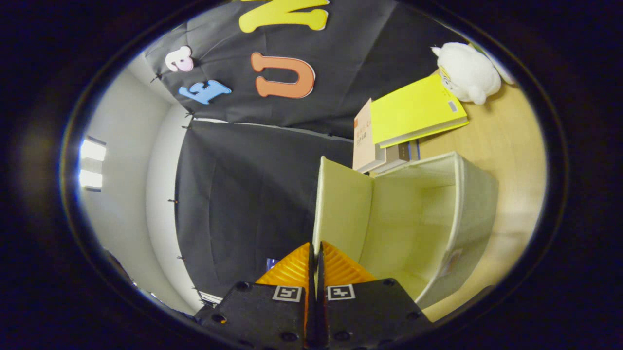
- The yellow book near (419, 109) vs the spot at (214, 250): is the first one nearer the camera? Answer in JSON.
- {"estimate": true}
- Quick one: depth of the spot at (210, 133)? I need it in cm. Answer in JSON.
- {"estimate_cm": 85.4}
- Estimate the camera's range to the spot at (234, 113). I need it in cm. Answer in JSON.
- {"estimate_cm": 82.1}
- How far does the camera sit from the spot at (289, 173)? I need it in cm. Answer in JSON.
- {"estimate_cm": 90.6}
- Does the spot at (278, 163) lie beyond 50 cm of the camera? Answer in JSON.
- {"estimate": true}
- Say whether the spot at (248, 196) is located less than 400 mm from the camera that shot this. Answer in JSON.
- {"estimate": false}
